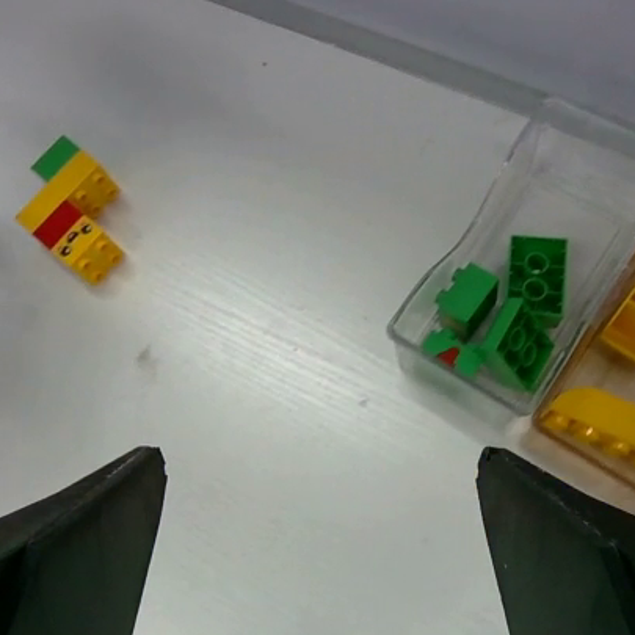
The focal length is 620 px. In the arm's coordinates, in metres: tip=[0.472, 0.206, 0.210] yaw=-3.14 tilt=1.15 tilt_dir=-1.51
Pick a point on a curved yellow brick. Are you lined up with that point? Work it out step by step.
Curved yellow brick: at (602, 419)
Spot straight below the gripper: (372, 517)
Offset right in the picture ≈ 0.117 m
Offset up in the picture ≈ 0.043 m
Picture right, in the arm's axes = (cos(yaw), sin(yaw)) = (cos(-3.14), sin(-3.14)) = (-1.000, -0.002)
Picture up, in the arm's axes = (-sin(yaw), cos(yaw)) = (0.002, -1.000)
Move = offset right × picture right + offset up × picture up = 0.117 × (-1.000, -0.002) + 0.043 × (0.002, -1.000) = (-0.117, -0.043) m
Goal = tip + move = (0.472, 0.206) + (-0.117, -0.043) = (0.355, 0.163) m
Distance to move = √((-0.117)² + (-0.043)²) = 0.125 m
Lined up (within 0.02 m)? 0.125 ≥ 0.02, so no
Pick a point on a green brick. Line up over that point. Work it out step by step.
Green brick: at (63, 149)
Spot straight below the gripper: (372, 517)
Offset right in the picture ≈ -0.195 m
Offset up in the picture ≈ 0.235 m
Picture right, in the arm's axes = (cos(yaw), sin(yaw)) = (cos(-3.14), sin(-3.14)) = (-1.000, -0.002)
Picture up, in the arm's axes = (-sin(yaw), cos(yaw)) = (0.002, -1.000)
Move = offset right × picture right + offset up × picture up = -0.195 × (-1.000, -0.002) + 0.235 × (0.002, -1.000) = (0.195, -0.235) m
Goal = tip + move = (0.472, 0.206) + (0.195, -0.235) = (0.667, -0.029) m
Distance to move = √(0.195² + (-0.235)²) = 0.305 m
Lined up to begin with (within 0.02 m)? 0.305 ≥ 0.02, so no
